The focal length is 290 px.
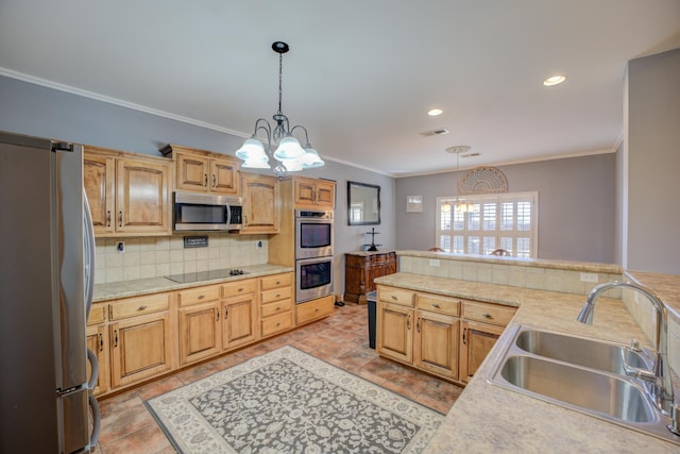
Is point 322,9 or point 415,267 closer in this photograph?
point 322,9

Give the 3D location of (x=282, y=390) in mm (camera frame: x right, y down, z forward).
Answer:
(-501, 1414, 2504)

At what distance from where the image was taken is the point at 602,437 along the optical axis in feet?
2.67

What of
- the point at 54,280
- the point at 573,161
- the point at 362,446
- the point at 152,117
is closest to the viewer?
the point at 54,280

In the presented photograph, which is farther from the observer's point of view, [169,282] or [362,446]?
[169,282]

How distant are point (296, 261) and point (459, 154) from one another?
3.32m

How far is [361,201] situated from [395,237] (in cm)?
176

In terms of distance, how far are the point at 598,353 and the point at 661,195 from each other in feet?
4.49

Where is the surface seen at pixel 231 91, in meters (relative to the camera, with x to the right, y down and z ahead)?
(-0.98, -1.22, 2.62)

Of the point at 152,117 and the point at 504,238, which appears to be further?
the point at 504,238

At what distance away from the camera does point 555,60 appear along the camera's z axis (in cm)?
210

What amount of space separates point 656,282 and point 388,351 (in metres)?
2.07

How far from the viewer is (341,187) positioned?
5.47 m

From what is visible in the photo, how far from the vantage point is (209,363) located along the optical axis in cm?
301

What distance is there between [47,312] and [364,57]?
222 cm

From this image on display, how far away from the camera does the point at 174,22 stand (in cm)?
172

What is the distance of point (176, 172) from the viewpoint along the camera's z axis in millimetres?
2910

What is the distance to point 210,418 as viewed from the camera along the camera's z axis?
2.14 metres

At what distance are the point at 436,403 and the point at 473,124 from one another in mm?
2991

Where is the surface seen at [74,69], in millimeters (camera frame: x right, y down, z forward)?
(-2043, -1212, 2232)

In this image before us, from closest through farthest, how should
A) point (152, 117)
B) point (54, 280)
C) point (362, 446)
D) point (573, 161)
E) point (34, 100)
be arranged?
point (54, 280), point (362, 446), point (34, 100), point (152, 117), point (573, 161)

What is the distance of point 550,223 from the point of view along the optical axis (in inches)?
207

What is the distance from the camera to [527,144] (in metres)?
4.34
